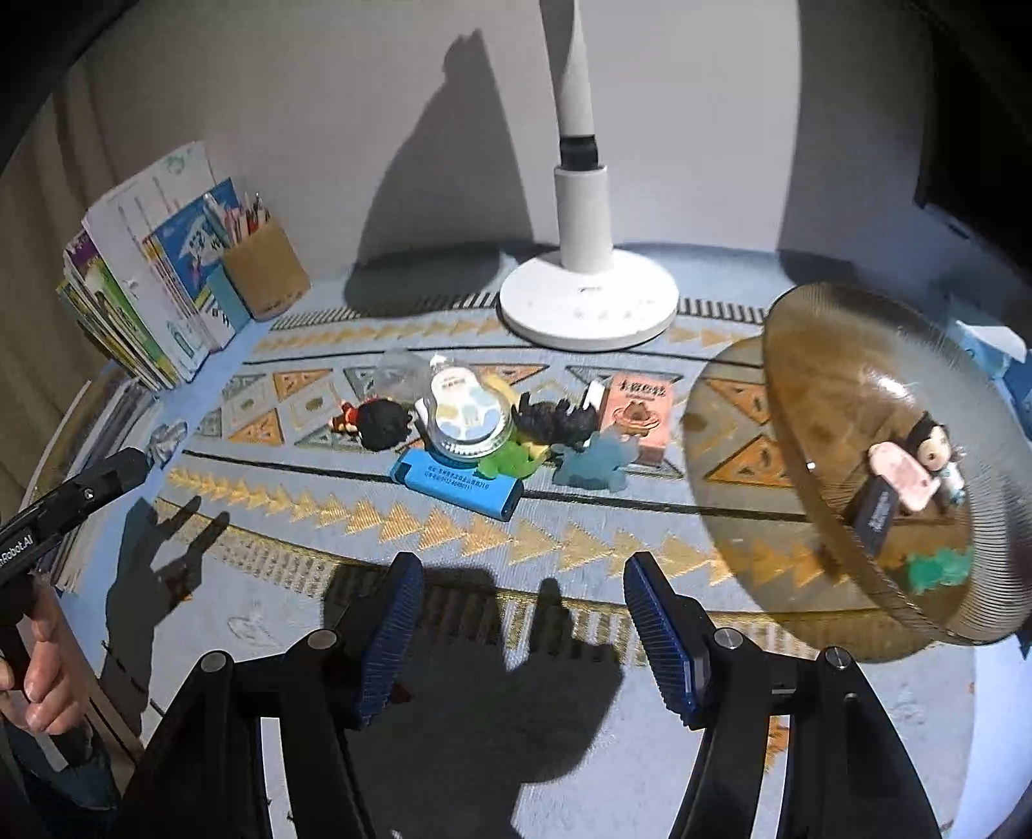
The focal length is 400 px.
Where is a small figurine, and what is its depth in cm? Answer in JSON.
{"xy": [593, 467], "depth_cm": 21.1}
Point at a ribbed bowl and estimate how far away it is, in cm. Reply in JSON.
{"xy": [854, 365], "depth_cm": 22.9}
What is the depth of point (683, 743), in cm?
13.7
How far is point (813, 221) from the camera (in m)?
0.274
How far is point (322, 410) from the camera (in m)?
0.303
